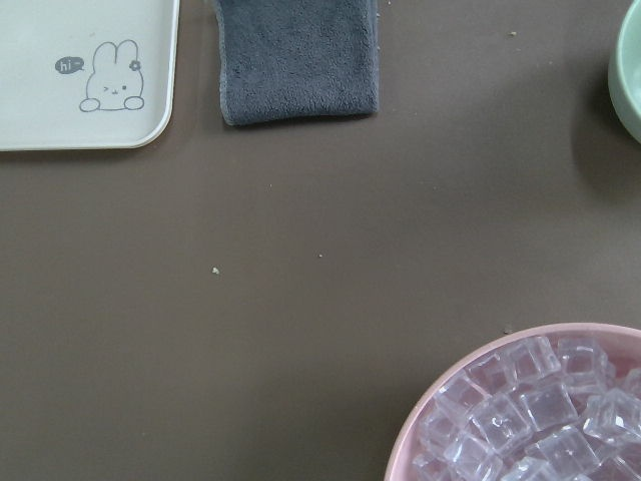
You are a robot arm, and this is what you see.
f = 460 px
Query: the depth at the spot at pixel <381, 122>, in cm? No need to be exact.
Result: Somewhere near 36cm.
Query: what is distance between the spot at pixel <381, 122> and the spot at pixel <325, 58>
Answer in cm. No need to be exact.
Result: That's roughly 7cm.
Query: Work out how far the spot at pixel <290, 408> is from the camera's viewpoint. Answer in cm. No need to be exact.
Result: The depth is 34cm.
